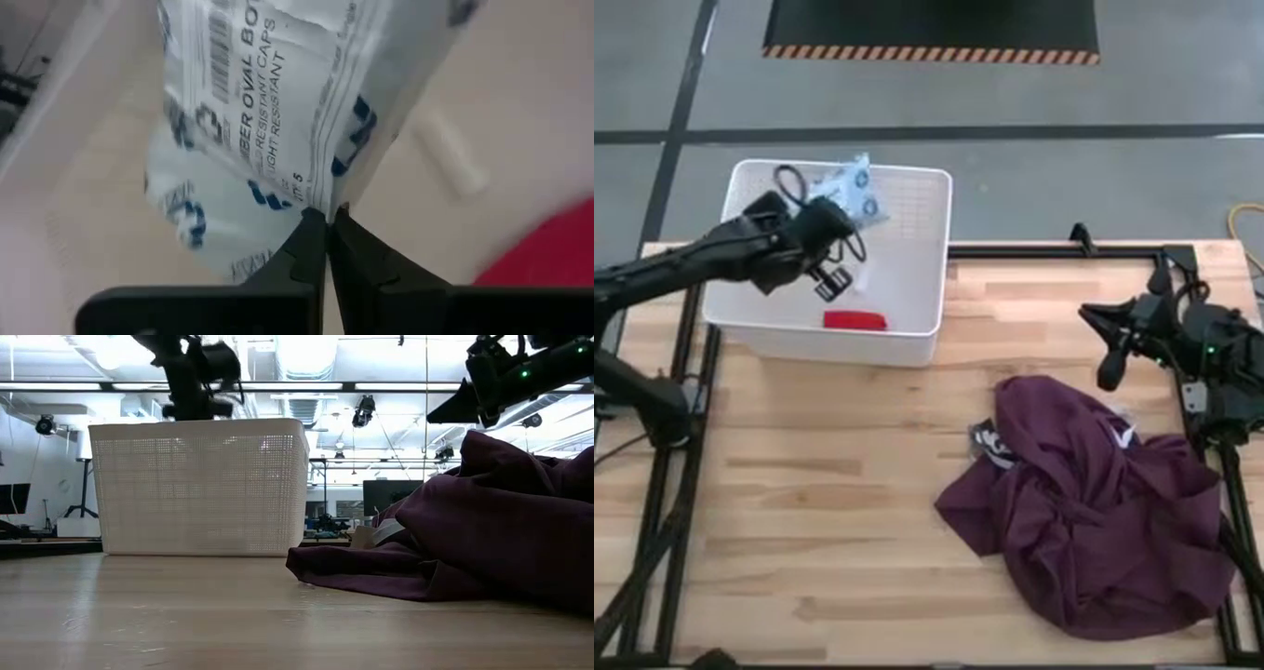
- Depth reading at the point at column 270, row 273? In millimeters, please. Reply in plain English.
- The point at column 270, row 273 sits about 62 millimeters away.
- Tell me how far into the scene the point at column 302, row 155 sits, measured from the camera. In millimeters, please. Reply in plain English.
- Approximately 109 millimeters.
- Can you tell how much farther the camera is from the small white roll at column 450, row 158 than from the packet at column 270, row 112? In millimeters, please. Reply in plain English.
- I'd say 192 millimeters.
- The point at column 229, row 174 is how far from the camera? In millimeters, please. Reply in plain English.
- It's roughly 132 millimeters from the lens.
- Give an estimate of the distance between the packet at column 270, row 112 and the point at column 302, row 155. In millimeters, please. Reply in plain English.
- Approximately 19 millimeters.
